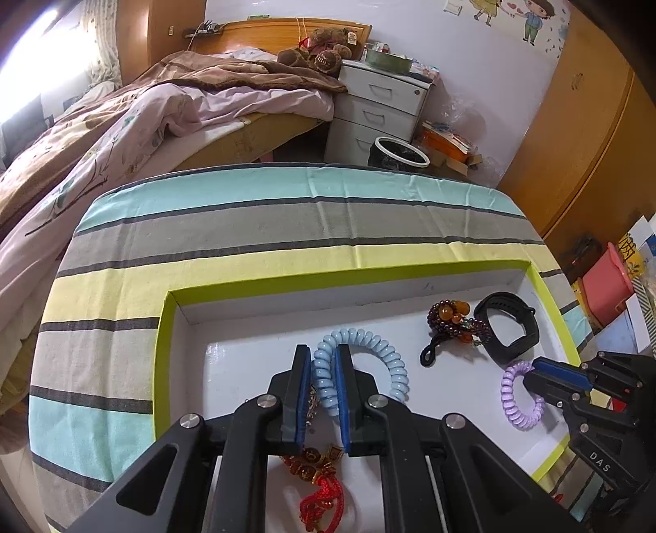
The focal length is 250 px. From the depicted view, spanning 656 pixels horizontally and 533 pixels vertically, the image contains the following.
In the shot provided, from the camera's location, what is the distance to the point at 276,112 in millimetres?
691

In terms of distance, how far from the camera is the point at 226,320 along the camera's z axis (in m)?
0.13

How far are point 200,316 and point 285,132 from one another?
3.020ft

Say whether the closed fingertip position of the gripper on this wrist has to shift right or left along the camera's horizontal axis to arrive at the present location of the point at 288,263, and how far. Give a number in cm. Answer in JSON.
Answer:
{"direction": "left", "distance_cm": 2.5}

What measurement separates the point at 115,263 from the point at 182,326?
0.10m

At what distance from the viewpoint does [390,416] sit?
0.221 feet

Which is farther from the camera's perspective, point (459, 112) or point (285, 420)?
point (459, 112)

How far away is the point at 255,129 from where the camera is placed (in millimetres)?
666

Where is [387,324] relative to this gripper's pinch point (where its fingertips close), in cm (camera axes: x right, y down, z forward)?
(3.8, -1.2, 1.9)

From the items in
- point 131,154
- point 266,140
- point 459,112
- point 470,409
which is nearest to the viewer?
point 470,409

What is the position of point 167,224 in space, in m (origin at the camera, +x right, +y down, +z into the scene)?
(-0.128, -0.050, 0.171)

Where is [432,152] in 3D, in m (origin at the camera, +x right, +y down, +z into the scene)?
(0.564, -0.708, 1.102)

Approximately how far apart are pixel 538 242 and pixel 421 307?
0.28 metres

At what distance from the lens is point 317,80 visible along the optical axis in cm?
81.0

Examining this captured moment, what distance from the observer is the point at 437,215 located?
9.08 inches

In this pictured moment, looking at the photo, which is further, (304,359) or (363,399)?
(304,359)

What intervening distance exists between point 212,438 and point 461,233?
0.840 ft

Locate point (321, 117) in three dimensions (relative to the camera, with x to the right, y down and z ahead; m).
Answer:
(-0.018, -0.712, 0.888)

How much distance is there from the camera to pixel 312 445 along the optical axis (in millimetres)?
105

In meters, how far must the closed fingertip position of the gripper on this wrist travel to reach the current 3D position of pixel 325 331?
0.01

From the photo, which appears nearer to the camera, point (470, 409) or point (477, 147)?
point (470, 409)

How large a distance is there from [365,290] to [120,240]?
197 millimetres

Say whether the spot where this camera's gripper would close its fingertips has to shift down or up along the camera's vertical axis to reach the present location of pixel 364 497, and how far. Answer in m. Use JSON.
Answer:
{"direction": "down", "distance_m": 0.070}

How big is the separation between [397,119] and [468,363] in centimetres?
111.6

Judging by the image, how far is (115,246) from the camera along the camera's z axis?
150 mm

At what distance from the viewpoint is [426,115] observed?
1.09m

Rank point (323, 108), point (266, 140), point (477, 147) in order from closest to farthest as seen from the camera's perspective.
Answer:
point (266, 140)
point (323, 108)
point (477, 147)
